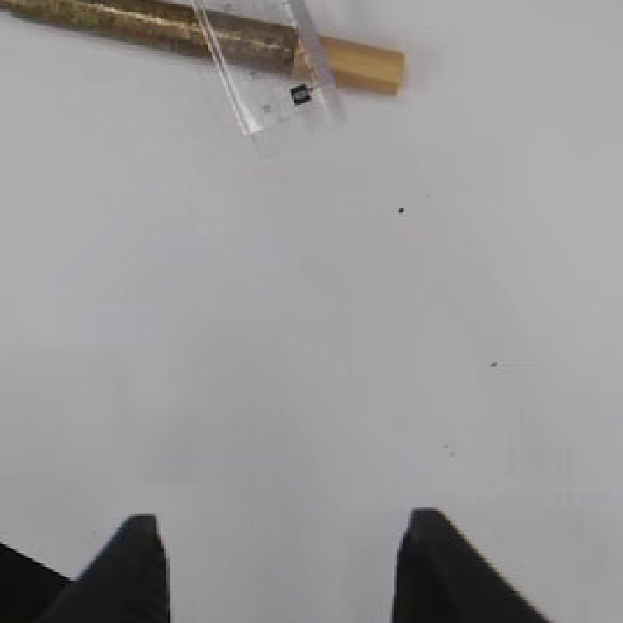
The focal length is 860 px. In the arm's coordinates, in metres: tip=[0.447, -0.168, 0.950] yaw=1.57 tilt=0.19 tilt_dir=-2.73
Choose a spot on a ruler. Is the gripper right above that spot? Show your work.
Ruler: at (270, 100)
Spot straight below the gripper: (304, 308)
Error right in the image: about -0.011 m
Error up in the image: about 0.064 m
Image right, in the arm's axes = (cos(yaw), sin(yaw)) = (cos(1.57), sin(1.57)) = (0.001, 1.000)
Image up, in the arm's axes = (-sin(yaw), cos(yaw)) = (-1.000, 0.001)
Move = error right * image right + error up * image up = -0.011 * (0.001, 1.000) + 0.064 * (-1.000, 0.001) = (-0.064, -0.011) m
Target = tip + move = (0.447, -0.168) + (-0.064, -0.011) = (0.383, -0.179) m
Distance to move = sqrt((-0.064)^2 + (-0.011)^2) = 0.065 m
Lined up (within 0.02 m)? 0.065 >= 0.02, so no
